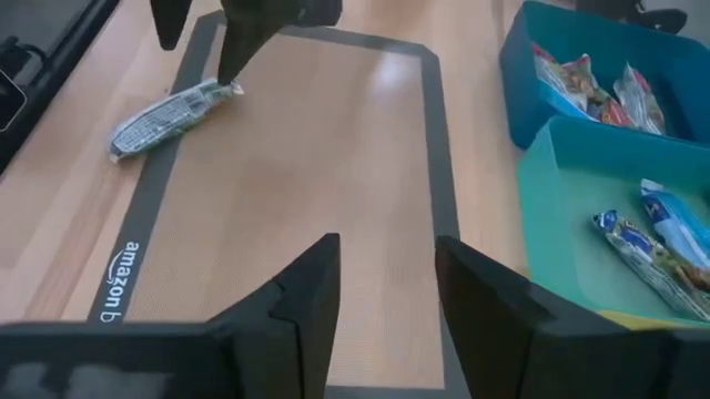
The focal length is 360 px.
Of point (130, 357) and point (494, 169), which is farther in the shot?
point (494, 169)

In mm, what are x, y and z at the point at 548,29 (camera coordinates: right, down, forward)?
(245, -210, 447)

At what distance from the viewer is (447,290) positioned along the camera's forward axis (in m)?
0.096

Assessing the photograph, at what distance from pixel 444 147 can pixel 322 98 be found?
14.4 cm

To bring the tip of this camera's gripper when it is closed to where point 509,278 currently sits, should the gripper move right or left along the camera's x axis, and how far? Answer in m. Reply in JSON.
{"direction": "right", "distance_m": 0.022}

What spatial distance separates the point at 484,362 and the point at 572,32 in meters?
0.511

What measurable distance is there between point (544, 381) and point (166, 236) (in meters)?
0.301

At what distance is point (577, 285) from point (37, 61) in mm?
515

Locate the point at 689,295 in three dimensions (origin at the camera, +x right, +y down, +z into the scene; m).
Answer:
(0.310, 0.092, 0.328)

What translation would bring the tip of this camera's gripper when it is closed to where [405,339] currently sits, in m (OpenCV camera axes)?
(0.031, 0.098, 0.179)

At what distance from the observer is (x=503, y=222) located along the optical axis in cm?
35.9

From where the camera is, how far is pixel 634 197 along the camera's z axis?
40.3 cm

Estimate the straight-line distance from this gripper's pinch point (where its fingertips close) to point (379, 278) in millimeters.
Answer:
206

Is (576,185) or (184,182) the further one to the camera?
(576,185)

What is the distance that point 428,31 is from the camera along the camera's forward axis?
48.1 centimetres

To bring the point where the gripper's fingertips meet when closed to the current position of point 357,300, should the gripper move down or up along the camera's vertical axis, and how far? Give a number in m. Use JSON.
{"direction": "down", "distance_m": 0.069}

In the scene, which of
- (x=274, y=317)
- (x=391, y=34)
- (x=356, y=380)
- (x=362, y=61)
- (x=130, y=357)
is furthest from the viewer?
(x=391, y=34)

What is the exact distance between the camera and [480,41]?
49.0 cm

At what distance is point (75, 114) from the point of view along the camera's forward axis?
0.333 m

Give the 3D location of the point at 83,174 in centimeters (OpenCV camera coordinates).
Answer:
(-23.4, -1.8, 30.6)

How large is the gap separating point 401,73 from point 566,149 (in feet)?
0.669

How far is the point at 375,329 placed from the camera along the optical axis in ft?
0.944

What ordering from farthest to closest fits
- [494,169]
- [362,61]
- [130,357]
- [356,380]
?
[362,61], [494,169], [356,380], [130,357]

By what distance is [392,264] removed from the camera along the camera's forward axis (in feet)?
1.039

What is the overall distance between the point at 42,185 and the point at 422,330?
338 millimetres

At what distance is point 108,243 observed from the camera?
11.14 inches

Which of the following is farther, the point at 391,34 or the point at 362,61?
the point at 391,34
